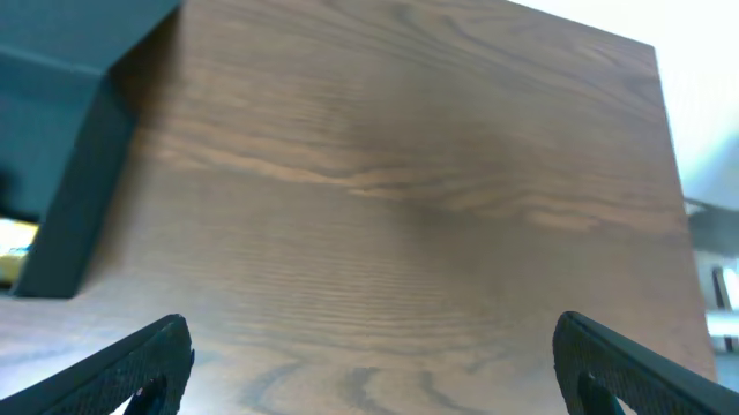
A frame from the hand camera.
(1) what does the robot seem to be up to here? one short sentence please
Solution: it's hard to say from one photo, but the open gripper may be about to work with the dark box on the table.
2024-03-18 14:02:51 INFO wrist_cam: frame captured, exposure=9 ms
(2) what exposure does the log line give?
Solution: 9 ms
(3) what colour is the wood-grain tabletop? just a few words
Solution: brown, with darker grain
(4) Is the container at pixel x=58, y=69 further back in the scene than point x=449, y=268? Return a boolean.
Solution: false
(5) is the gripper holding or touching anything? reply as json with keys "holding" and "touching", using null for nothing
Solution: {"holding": null, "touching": null}
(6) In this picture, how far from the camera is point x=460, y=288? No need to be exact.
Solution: 0.42m
